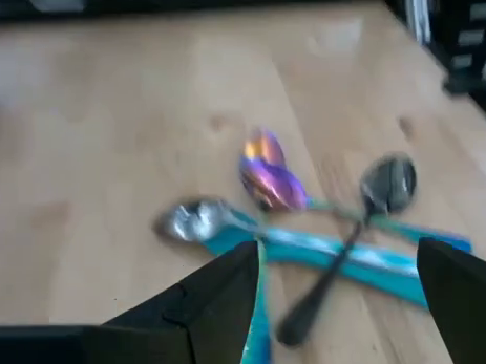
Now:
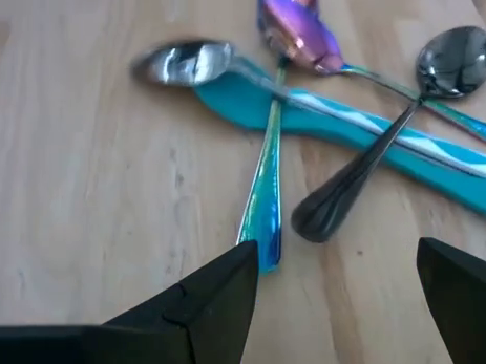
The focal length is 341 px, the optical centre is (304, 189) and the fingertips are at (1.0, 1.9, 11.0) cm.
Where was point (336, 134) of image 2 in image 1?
[304, 260]
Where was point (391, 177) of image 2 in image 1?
[349, 285]
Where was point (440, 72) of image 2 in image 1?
[375, 197]
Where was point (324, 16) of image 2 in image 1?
[288, 161]
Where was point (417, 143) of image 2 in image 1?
[365, 258]
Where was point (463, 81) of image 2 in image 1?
[390, 204]
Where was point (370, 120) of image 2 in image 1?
[328, 244]
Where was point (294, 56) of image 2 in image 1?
[269, 201]
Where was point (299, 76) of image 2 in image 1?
[276, 214]
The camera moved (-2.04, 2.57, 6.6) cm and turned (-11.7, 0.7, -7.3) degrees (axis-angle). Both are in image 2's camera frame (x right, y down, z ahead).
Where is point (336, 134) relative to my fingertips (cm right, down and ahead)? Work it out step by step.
Match in image 1: (304, 260)
Lens distortion: small
Corrected for the turn = (304, 260) rotated by (11.7, -0.7, 7.3) degrees = (295, 189)
Parallax in y = 189 - 134 = 55 px
Pixels from centre = 189 - 189 = 0 px
Depth = (focal length * move down - pixels from centre * move ahead) / parallax = (341 * 2.57 - 0 * 6.6) / 55 = (876.37 - 0) / 55 = 876.37 / 55 = 15.9 cm
Right of the camera = (x - centre x) * depth / focal length = (336 - 304) * 15.9 / 341 = 1.5 cm
Down from the camera = (y - centre y) * depth / focal length = (134 - 189) * 15.9 / 341 = -2.6 cm
From the fingertips = (right, down, depth) - fingertips = (1.5, -2.6, 15.9) - (1.0, 1.9, 11.0) = (0.5, -4.5, 4.9) cm
Would closing now pinch that exact spot? no
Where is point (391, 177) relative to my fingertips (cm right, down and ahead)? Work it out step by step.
Match in image 1: (349, 285)
Lens distortion: small
Corrected for the turn = (349, 285) rotated by (11.7, -0.7, 7.3) degrees = (335, 218)
Parallax in x = 335 - 391 = -56 px
Pixels from centre = 335 - 304 = 31 px
Depth = (focal length * move right - pixels from centre * move ahead) / parallax = (341 * (-2.04) - 31 * 6.6) / (-56) = (-695.64 - 204.6) / (-56) = -900.24 / (-56) = 16.1 cm
Right of the camera = (x - centre x) * depth / focal length = (391 - 304) * 16.1 / 341 = 4.1 cm
Down from the camera = (y - centre y) * depth / focal length = (177 - 189) * 16.1 / 341 = -0.6 cm
From the fingertips = (right, down, depth) - fingertips = (4.1, -0.6, 16.1) - (1.0, 1.9, 11.0) = (3.1, -2.5, 5.1) cm
Would closing now pinch that exact spot? no
